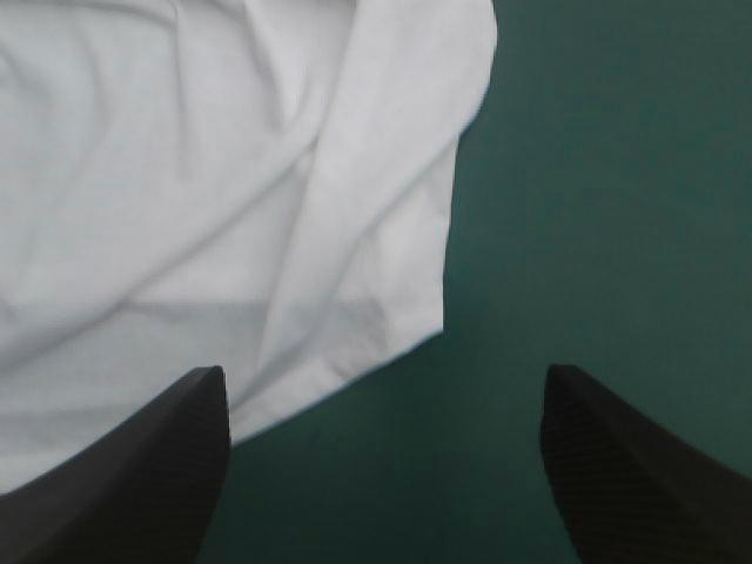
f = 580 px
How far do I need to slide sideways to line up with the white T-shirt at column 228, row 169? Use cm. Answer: I'd say 8.3 centimeters to the left.
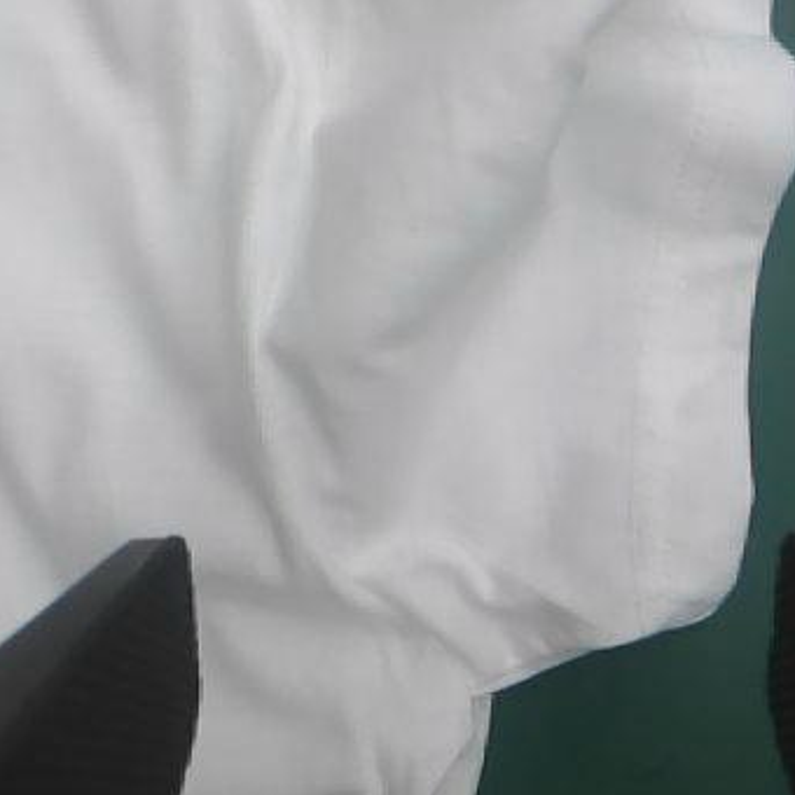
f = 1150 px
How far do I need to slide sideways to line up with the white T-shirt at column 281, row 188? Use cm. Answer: I'd say 3.8 centimeters to the left.
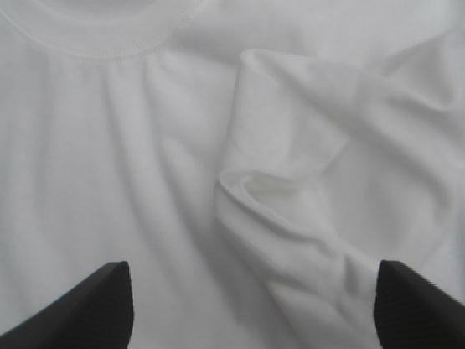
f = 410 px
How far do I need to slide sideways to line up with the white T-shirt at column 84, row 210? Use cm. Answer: I'd say 9.9 centimeters to the left.
